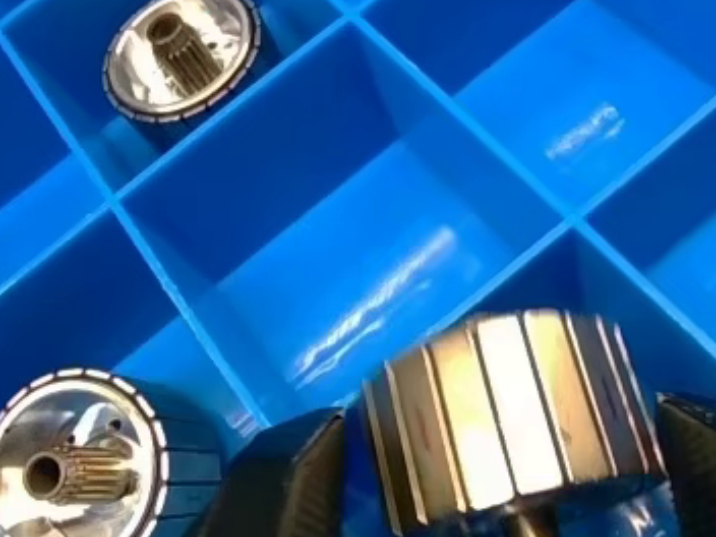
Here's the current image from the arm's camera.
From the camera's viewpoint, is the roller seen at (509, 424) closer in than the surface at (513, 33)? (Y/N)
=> Y.
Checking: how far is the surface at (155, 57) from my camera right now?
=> 6.4 inches.
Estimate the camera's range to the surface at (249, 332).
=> 6.1 inches.
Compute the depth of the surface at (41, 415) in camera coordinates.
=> 5.4 inches.
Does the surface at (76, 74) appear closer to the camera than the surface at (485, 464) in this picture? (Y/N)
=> N.
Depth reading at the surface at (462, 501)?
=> 3.7 inches.
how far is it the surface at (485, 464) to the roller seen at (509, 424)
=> 0.2 inches.
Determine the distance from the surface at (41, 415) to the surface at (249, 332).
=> 1.5 inches.
